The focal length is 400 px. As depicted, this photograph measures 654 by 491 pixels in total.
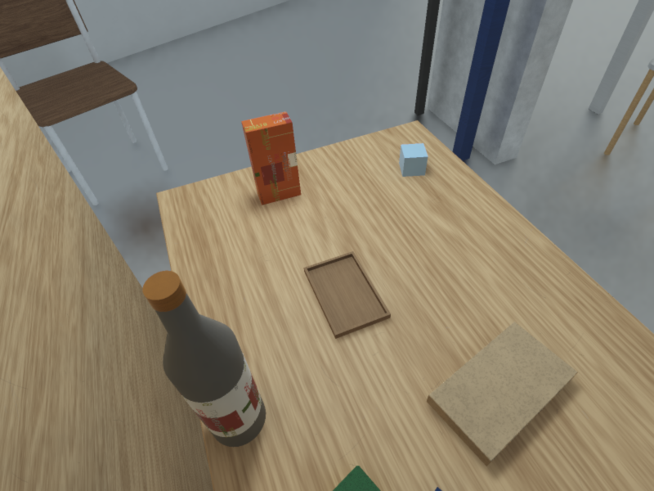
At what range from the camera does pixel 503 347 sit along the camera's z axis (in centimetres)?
57.8

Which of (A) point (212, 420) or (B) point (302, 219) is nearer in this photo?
(A) point (212, 420)

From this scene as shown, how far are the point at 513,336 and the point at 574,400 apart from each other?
0.108 m

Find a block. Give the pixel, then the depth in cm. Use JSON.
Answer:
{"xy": [413, 159], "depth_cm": 85.4}

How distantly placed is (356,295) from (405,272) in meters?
0.101

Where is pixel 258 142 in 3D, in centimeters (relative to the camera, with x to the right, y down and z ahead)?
(-12.5, -18.8, 73.9)

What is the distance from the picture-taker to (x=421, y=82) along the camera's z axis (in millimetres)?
2241

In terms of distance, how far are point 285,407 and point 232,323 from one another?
167 mm

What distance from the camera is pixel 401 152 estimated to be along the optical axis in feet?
2.879

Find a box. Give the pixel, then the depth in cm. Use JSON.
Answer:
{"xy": [500, 391], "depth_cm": 53.6}

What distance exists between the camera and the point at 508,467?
0.496m

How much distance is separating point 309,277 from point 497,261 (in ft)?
1.094

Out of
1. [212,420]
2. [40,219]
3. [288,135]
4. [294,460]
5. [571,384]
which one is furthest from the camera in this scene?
[288,135]

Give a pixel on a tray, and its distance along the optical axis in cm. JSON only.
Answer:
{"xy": [346, 295], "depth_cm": 67.7}

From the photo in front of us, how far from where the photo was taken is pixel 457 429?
1.691 feet

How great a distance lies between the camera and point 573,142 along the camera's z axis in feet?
7.019

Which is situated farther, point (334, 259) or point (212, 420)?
point (334, 259)

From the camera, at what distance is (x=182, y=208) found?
2.788ft

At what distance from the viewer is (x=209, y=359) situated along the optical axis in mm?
384

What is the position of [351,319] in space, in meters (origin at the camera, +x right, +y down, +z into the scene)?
(0.040, 0.118, 0.645)
